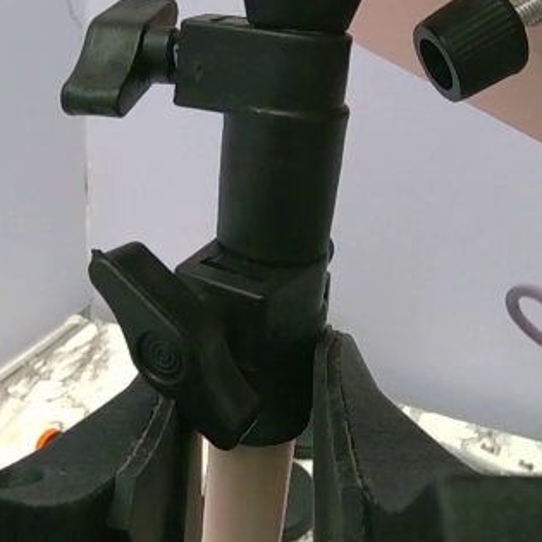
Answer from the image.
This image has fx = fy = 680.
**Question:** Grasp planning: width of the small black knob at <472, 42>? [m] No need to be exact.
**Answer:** 0.02 meters

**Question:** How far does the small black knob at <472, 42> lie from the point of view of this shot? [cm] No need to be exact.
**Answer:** 12 centimeters

